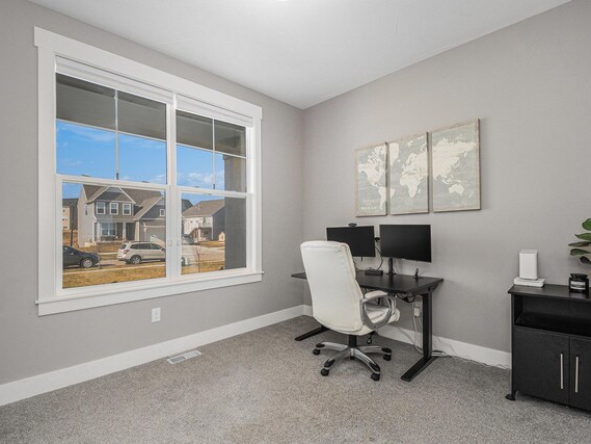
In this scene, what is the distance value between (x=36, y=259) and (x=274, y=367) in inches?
80.3

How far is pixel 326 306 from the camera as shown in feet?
8.73

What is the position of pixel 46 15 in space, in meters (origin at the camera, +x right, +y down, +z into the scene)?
(-1.90, -1.57, 2.46)

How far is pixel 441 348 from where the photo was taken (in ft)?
9.96

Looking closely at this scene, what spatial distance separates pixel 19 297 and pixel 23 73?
1631mm

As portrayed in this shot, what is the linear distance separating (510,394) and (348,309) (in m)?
1.25

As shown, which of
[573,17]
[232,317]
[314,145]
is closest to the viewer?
[573,17]

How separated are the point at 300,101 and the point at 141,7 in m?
2.15

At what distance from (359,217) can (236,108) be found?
6.31 ft

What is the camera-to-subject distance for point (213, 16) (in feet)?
8.40

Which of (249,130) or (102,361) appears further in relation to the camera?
(249,130)

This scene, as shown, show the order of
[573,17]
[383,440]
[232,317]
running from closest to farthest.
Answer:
[383,440] < [573,17] < [232,317]

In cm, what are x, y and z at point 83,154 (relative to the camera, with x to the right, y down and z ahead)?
(-178, -57, 272)

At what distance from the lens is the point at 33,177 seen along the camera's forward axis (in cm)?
240

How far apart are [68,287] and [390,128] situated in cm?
339

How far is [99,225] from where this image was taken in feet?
9.28

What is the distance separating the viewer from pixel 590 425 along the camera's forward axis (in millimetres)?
1873

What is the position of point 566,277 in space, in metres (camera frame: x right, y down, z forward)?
(2.05, 0.42, 2.37)

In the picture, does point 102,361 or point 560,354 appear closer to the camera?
point 560,354

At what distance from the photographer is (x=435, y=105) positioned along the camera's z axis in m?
3.10

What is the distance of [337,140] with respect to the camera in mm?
4049

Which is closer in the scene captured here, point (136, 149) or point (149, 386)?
point (149, 386)

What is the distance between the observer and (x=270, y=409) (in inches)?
84.4
